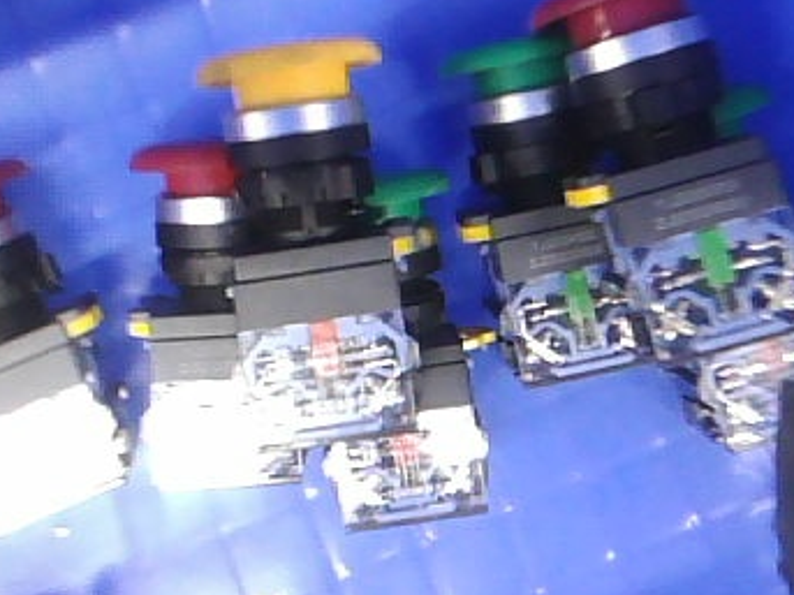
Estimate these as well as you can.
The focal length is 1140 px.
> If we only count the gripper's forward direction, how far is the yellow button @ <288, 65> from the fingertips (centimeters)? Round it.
11 centimeters
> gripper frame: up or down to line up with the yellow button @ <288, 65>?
up
